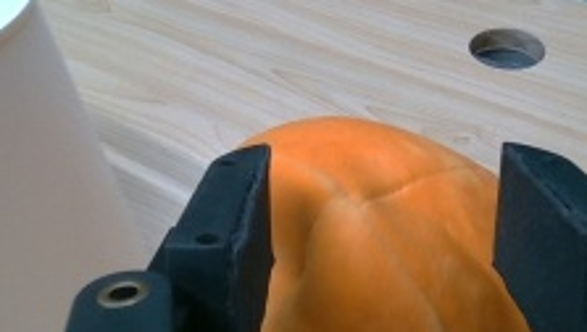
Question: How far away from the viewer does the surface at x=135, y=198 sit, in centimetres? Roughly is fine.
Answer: around 32 centimetres

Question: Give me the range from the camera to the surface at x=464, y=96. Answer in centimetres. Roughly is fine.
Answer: around 34 centimetres

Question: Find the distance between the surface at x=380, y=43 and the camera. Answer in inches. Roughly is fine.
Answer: around 16 inches

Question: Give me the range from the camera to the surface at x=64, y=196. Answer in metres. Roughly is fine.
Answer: around 0.20 metres

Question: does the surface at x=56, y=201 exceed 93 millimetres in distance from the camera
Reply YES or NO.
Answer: YES

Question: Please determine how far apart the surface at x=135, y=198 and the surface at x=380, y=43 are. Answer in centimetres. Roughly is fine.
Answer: around 19 centimetres

